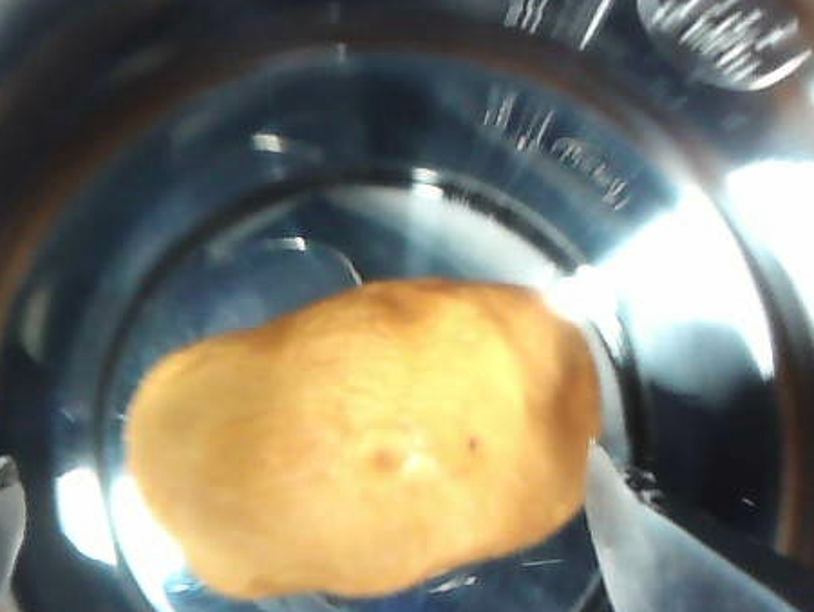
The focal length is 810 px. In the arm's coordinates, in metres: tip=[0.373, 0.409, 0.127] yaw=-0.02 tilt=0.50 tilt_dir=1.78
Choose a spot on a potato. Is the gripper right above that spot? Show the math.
Potato: pixel (368, 435)
Going straight down, the gripper lands at: (315, 479)
Gap right in the picture ~ 0.009 m
Gap up in the picture ~ 0.008 m
Picture right, in the arm's axes = (cos(yaw), sin(yaw)) = (cos(-0.02), sin(-0.02)) = (1.000, -0.020)
Picture up, in the arm's axes = (-sin(yaw), cos(yaw)) = (0.020, 1.000)
Move = gap right * picture right + gap up * picture up = 0.009 * (1.000, -0.020) + 0.008 * (0.020, 1.000) = (0.009, 0.008) m
Goal = tip + move = (0.373, 0.409) + (0.009, 0.008) = (0.382, 0.417) m
Length of the move = sqrt(0.009**2 + 0.008**2) = 0.012 m
Lined up (within 0.02 m)? 0.012 < 0.02, so yes
